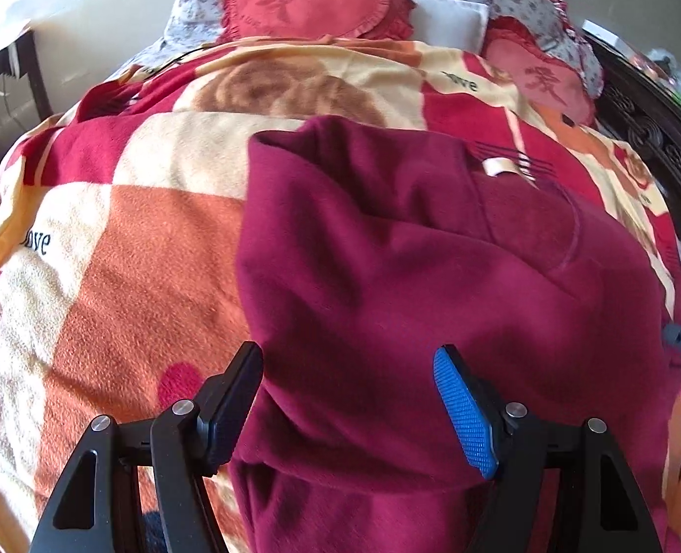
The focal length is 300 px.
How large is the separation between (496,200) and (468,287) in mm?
74

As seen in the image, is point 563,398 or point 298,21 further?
point 298,21

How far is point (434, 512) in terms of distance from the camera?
0.329 ft

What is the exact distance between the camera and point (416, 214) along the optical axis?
15.7cm

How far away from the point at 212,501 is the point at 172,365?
75 mm

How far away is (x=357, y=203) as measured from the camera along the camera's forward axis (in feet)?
0.487

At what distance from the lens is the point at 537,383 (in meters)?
0.122

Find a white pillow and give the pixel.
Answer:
(449, 20)

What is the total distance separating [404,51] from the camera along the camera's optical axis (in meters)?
0.339

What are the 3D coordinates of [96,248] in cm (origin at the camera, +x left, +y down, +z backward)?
(16.5, -1.9, -15.5)

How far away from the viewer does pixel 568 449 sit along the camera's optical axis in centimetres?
5.5

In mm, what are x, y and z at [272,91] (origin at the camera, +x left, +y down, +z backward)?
(64, -171, -239)

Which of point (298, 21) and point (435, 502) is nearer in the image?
point (435, 502)

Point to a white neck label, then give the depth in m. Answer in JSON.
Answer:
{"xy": [496, 166], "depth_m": 0.195}

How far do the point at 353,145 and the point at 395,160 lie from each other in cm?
2.7

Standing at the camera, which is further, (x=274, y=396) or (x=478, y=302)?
(x=478, y=302)

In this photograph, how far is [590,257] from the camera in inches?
6.54

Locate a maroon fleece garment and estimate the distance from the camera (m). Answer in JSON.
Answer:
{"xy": [400, 259], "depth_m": 0.140}

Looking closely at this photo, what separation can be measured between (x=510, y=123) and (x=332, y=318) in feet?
1.190

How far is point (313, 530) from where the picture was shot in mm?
102

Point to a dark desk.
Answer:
[33,77]
